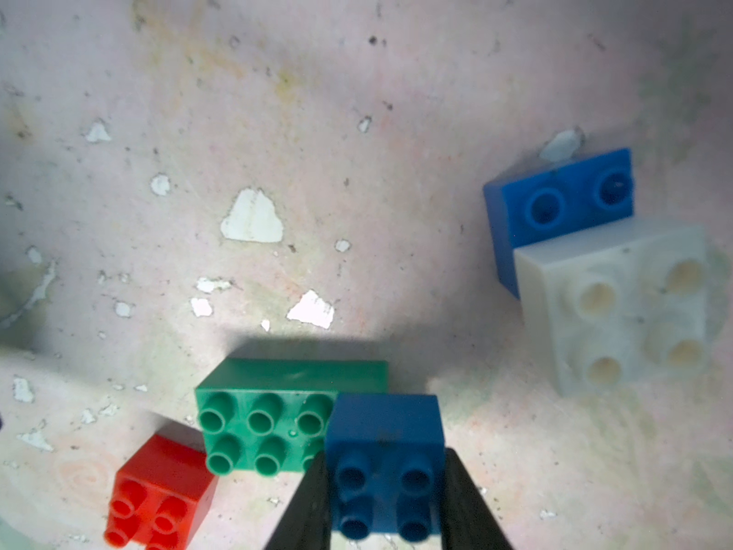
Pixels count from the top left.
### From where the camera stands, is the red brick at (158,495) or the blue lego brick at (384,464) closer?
The blue lego brick, by the look of it.

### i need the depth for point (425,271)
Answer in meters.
Depth: 0.107 meters.

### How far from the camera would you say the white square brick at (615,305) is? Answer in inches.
About 2.5 inches from the camera.

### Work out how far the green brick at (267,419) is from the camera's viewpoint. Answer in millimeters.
It's roughly 106 millimeters from the lens.

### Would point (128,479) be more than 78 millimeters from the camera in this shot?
yes

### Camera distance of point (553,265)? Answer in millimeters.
Point (553,265) sits about 63 millimeters away.

